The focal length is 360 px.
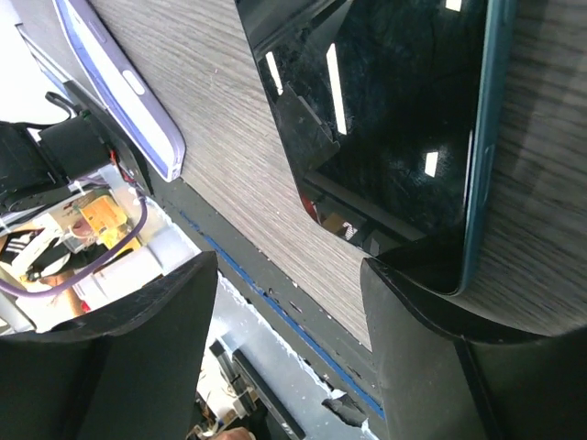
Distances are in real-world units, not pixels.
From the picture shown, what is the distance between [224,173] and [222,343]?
1.789 feet

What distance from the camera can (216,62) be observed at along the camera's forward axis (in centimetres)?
15.7

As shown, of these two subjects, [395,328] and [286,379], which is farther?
[286,379]

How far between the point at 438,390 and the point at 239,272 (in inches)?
9.95

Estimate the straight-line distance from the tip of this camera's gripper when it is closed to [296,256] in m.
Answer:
0.06

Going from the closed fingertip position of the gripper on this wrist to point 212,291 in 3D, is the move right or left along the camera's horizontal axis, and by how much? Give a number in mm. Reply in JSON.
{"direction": "left", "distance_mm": 30}

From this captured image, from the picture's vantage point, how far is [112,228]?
0.81m

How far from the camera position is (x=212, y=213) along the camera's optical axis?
286 mm

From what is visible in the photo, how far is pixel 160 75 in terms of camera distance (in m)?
0.21

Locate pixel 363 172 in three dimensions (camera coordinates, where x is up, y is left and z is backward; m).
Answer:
(0.014, -0.021, -0.111)

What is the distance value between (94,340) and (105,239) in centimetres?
84.4

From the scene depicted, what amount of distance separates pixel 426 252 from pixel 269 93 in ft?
0.25

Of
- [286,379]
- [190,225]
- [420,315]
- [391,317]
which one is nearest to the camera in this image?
[420,315]

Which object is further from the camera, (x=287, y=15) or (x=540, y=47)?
(x=287, y=15)

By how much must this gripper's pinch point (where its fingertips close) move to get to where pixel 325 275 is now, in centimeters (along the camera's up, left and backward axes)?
(-1.2, -1.9, -4.1)

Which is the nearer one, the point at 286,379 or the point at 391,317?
the point at 391,317

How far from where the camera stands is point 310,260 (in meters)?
0.20

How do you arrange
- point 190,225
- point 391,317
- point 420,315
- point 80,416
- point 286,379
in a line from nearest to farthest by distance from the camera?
point 80,416 → point 420,315 → point 391,317 → point 190,225 → point 286,379

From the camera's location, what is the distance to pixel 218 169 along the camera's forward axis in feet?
0.74

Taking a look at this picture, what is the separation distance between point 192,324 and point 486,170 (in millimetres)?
95

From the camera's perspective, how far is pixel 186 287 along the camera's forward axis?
0.11m

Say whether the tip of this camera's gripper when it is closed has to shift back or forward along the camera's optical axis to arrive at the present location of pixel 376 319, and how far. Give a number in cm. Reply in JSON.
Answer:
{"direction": "back", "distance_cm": 2.6}

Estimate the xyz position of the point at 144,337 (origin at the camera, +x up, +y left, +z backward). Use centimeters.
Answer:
(-2.6, 3.3, -7.8)

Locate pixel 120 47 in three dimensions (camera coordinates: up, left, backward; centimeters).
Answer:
(11.7, 11.8, -24.1)

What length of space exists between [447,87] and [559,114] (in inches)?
0.85

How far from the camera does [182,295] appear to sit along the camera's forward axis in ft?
0.34

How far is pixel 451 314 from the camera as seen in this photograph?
0.08 meters
